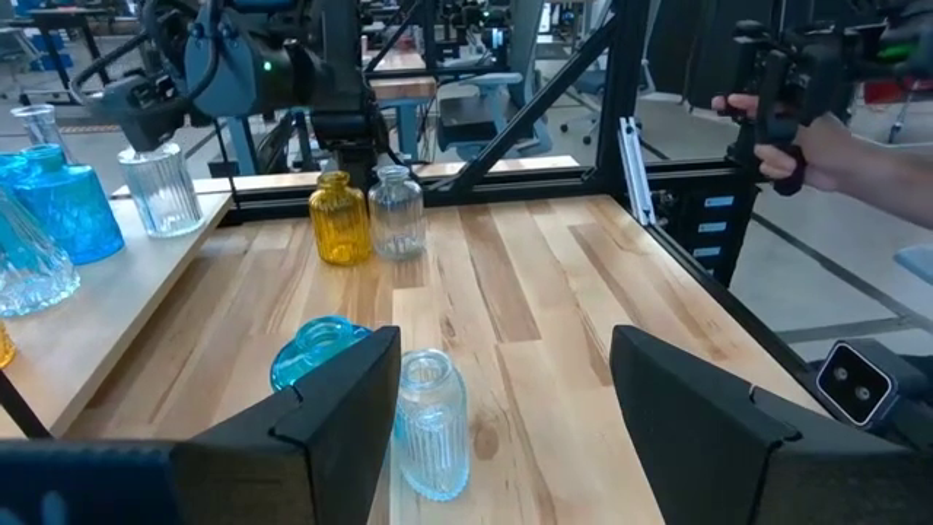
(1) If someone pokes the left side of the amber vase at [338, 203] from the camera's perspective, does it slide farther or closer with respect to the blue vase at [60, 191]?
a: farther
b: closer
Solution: a
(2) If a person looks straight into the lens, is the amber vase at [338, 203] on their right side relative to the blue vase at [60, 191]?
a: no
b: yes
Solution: a
